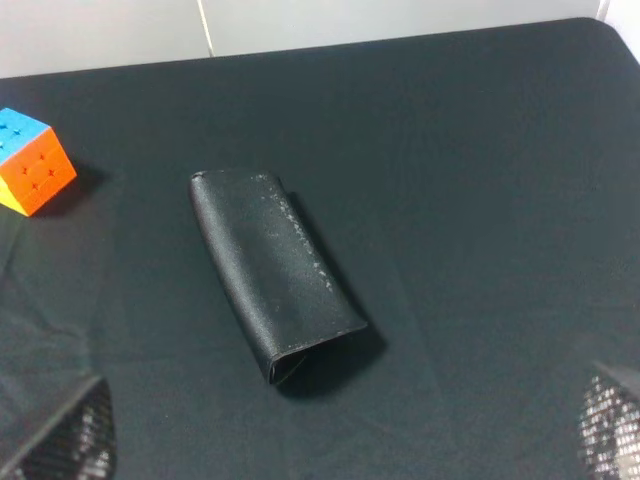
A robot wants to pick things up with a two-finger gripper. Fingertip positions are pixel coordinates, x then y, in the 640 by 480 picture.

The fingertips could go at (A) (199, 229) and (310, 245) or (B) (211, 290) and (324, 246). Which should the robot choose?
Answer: B

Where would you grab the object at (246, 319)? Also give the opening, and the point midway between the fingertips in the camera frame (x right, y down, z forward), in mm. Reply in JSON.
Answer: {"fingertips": [[209, 289], [324, 244]], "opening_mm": 90, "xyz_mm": [-39, 18, 443]}

